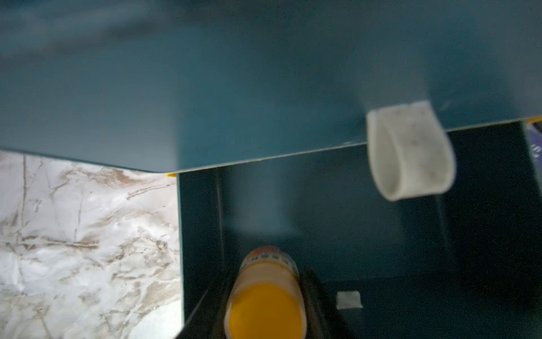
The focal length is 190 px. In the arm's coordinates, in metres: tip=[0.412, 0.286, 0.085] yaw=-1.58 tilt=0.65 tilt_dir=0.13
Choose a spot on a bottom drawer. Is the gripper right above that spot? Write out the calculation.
Bottom drawer: pixel (439, 259)
Spot straight below the gripper: (268, 276)
Error right in the image ≈ 0.126 m
Error up in the image ≈ -0.005 m, after correcting for the viewing angle (in raw pixels, the point is above the landing spot)
Image right, in the arm's axes = (cos(yaw), sin(yaw)) = (cos(-1.58), sin(-1.58)) = (-0.009, -1.000)
Image up, in the arm's axes = (-sin(yaw), cos(yaw)) = (1.000, -0.009)
Move = error right · image right + error up · image up = 0.126 · (-0.009, -1.000) + (-0.005) · (1.000, -0.009) = (-0.006, -0.126) m
Goal = tip + move = (0.412, 0.286) + (-0.006, -0.126) = (0.406, 0.160) m
Distance to move = √((-0.006)² + (-0.126)²) = 0.126 m
Lined up (within 0.02 m)? 0.126 ≥ 0.02, so no
